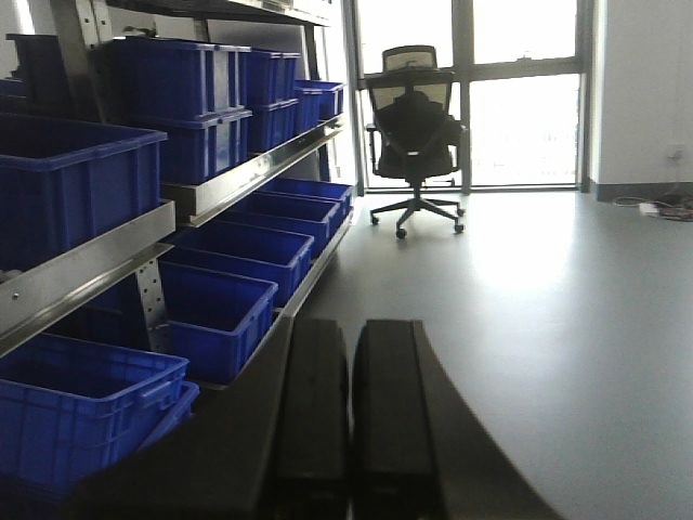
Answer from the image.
Of the spot at (488, 233) and the spot at (210, 157), is the latter farther from the camera?
a) Yes
b) No
-> b
How far is the spot at (135, 477) to the spot at (384, 490)?
-> 0.03 m
distance from camera to the spot at (28, 263)?
a) 0.40 m
b) 1.78 m
c) 0.84 m
d) 3.75 m
-> c
Assess if the spot at (476, 245) is at a larger distance from the camera than the spot at (135, 477).
a) Yes
b) No
-> a
The spot at (482, 313) is how far from the camera?
a) 2.23 m
b) 1.05 m
-> a
Looking at this photo, what's the depth of the spot at (384, 490)?
a) 0.07 m
b) 0.12 m
-> a
